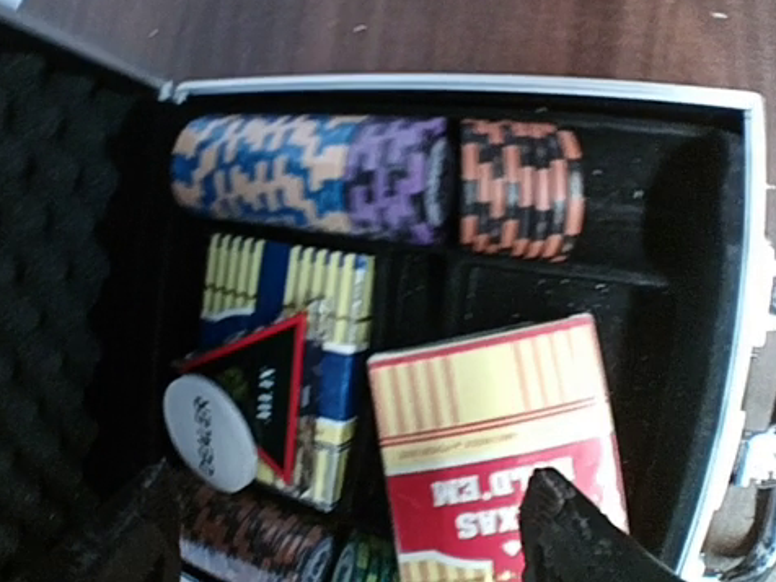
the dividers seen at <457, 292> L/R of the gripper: right
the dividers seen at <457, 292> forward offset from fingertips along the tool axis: 8cm
